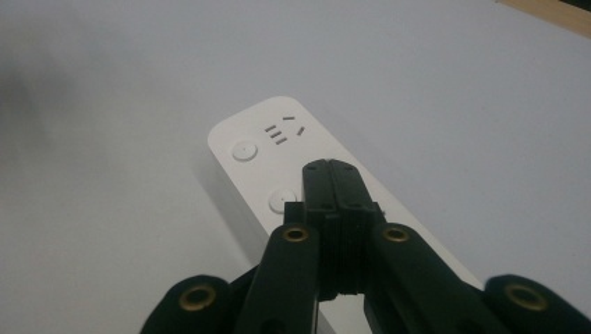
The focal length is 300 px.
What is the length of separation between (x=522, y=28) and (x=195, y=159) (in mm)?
348

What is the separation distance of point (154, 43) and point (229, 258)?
0.243 metres

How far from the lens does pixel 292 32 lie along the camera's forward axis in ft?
1.025

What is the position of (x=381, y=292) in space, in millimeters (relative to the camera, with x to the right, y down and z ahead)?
(19, 28, 67)

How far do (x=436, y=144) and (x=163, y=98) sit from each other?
0.738ft

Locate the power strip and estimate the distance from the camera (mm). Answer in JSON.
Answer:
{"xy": [258, 142], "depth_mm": 187}

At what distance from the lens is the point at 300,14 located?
0.333m

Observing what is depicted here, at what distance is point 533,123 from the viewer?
0.774 ft

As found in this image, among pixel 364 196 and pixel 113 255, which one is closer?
pixel 364 196

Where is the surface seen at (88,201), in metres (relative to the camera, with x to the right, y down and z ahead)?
(-0.139, 0.023, 0.202)

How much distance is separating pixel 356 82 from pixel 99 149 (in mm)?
214

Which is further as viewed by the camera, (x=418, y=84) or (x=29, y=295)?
(x=418, y=84)

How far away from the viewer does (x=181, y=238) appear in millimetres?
186

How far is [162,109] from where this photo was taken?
251mm

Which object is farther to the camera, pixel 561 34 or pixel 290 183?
pixel 561 34

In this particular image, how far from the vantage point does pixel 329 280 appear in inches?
3.01

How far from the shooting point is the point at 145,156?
0.731ft

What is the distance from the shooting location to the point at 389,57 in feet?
0.938
